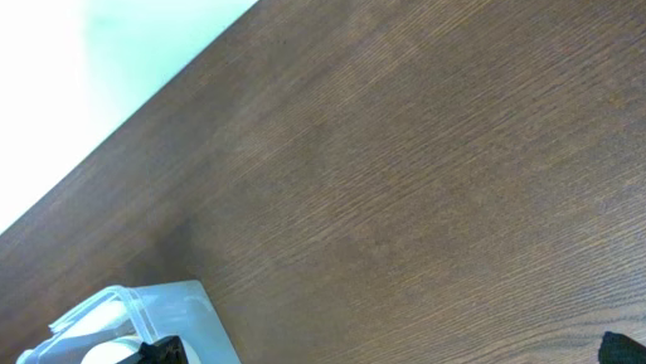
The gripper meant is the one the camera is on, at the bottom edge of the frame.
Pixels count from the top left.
Operator: How far left or right should I steer the arm to line up with the container located at [149, 312] in centimetres?
Robot: Left 21.2 centimeters.
Operator: Would the hand remain short of the container located at [149, 312] following a 40 centimeters forward move along its axis? Reply YES or NO.
Robot: NO.
